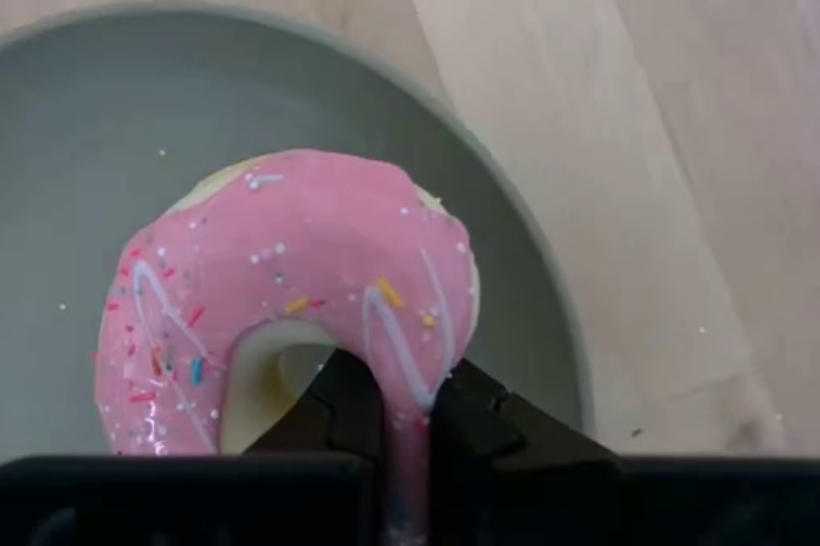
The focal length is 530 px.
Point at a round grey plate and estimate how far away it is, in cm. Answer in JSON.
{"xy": [13, 179], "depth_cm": 14.4}
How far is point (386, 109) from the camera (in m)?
0.13
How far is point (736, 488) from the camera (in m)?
0.03
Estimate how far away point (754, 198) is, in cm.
12.6
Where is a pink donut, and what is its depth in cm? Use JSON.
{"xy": [320, 245], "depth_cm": 8.1}
